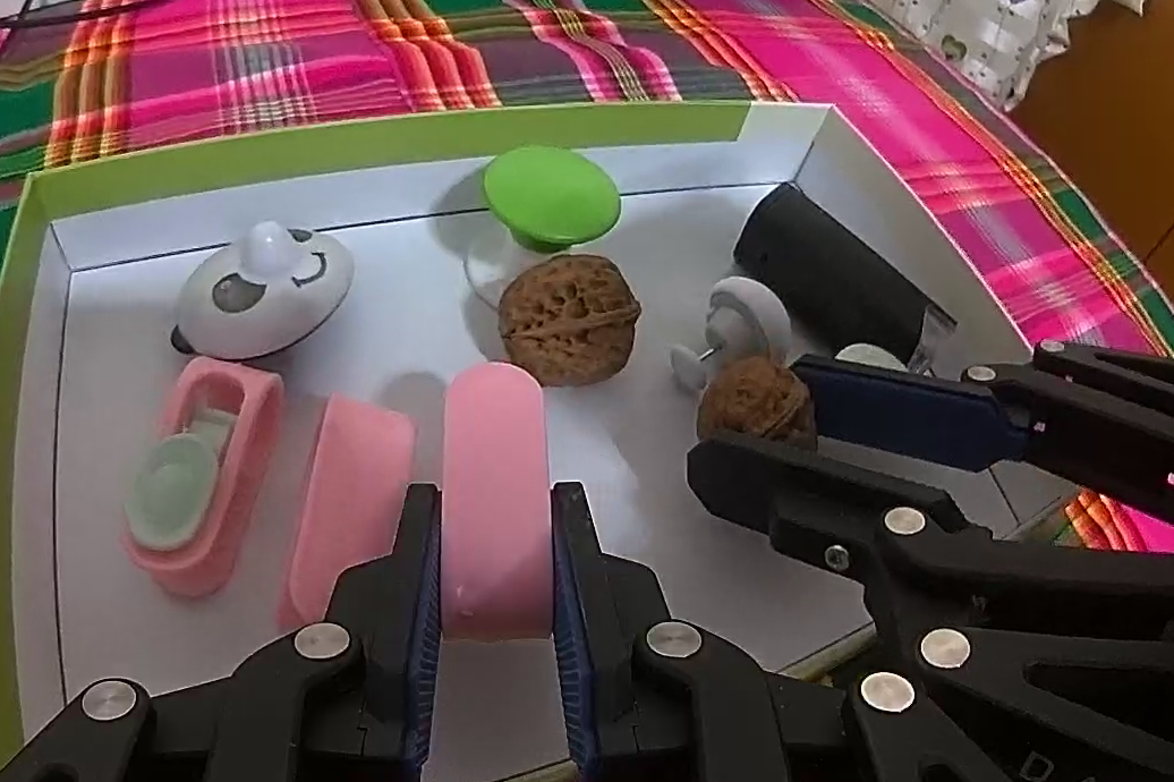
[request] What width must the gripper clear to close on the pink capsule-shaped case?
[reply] 17 mm
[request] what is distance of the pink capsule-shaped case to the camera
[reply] 112 mm
